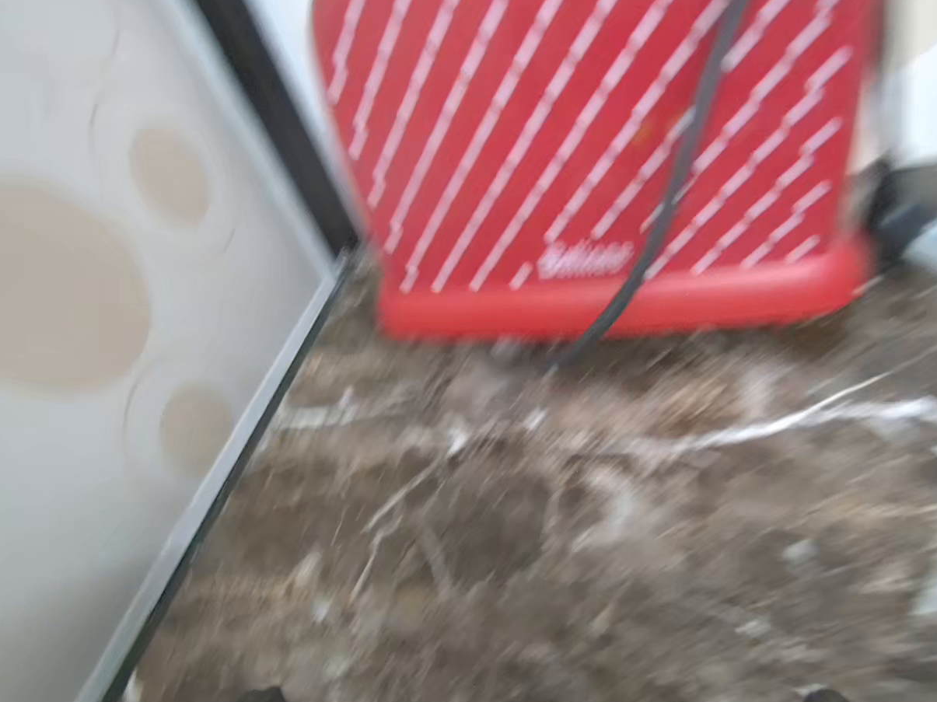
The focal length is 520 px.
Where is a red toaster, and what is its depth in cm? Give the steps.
Position in the image: (591, 141)
Edges: (336, 148), (854, 148)
Size in the image = 854 - 336 = 518 px
True size: about 23.9 cm
Distance = focal length * true size / size in the image = 520 * 23.9 / 518 = 24.0 cm
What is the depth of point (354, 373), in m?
0.333
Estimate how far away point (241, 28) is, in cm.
36.9
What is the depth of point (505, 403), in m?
0.292
